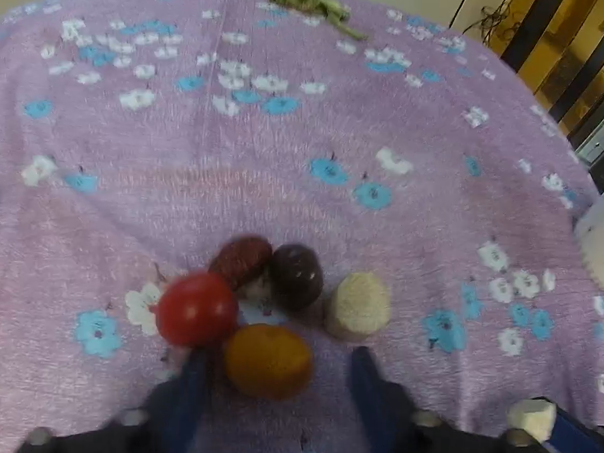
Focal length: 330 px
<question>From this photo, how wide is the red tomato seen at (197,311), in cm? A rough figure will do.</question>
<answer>3 centimeters</answer>
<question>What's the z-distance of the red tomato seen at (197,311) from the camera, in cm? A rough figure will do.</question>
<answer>11 centimeters</answer>
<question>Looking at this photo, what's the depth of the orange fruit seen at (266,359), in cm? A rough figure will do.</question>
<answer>11 centimeters</answer>
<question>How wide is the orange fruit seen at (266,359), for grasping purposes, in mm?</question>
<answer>31 millimeters</answer>
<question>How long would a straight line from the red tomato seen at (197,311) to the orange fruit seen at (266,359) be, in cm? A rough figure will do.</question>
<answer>3 centimeters</answer>
